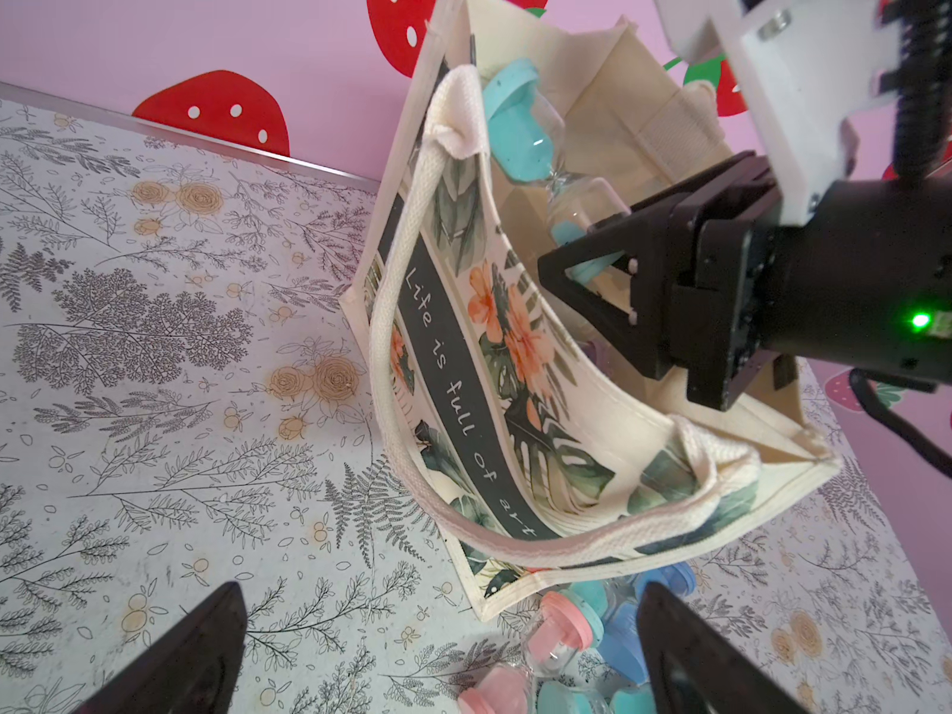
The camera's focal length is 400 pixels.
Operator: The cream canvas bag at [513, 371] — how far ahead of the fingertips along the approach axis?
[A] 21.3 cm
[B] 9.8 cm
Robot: B
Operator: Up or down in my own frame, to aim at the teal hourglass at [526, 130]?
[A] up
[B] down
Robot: A
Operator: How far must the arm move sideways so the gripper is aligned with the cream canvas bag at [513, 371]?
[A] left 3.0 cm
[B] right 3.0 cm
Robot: B
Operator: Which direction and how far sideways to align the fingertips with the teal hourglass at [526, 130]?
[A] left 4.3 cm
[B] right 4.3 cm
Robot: B
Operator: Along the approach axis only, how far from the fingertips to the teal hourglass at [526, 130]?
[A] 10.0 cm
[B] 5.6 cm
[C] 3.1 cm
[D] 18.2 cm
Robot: D
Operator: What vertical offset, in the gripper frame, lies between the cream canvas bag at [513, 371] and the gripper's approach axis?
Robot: Up 0.5 cm
